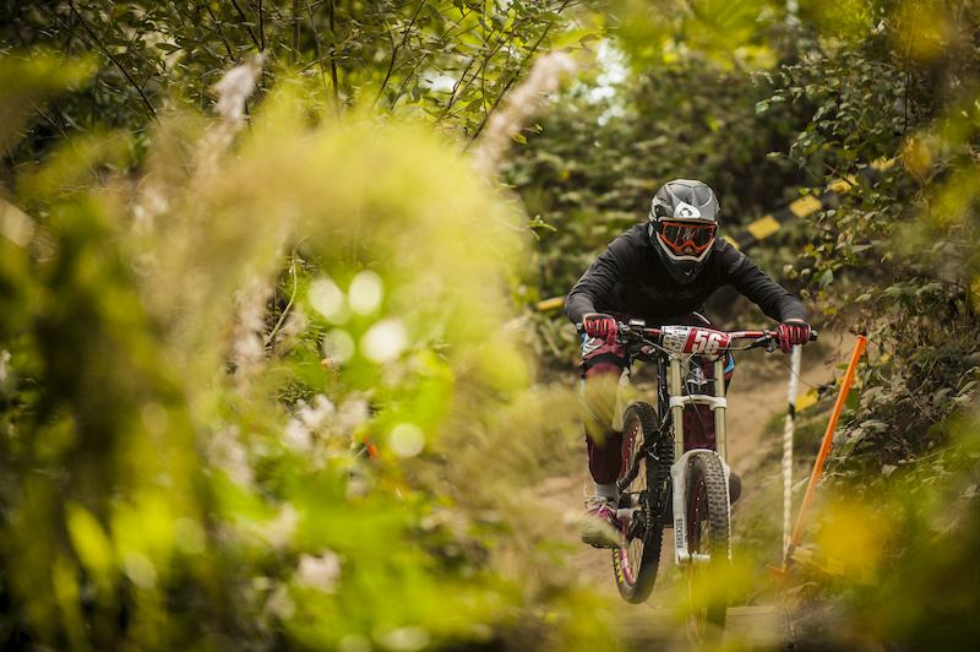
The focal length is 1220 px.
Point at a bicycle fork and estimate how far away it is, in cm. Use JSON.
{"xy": [684, 457], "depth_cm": 356.1}
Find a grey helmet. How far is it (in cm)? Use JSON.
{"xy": [684, 227], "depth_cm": 368.6}
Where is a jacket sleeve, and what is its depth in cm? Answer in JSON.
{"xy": [597, 282], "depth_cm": 384.5}
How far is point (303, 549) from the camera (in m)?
1.944
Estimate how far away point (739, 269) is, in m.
3.865
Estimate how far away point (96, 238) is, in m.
1.885
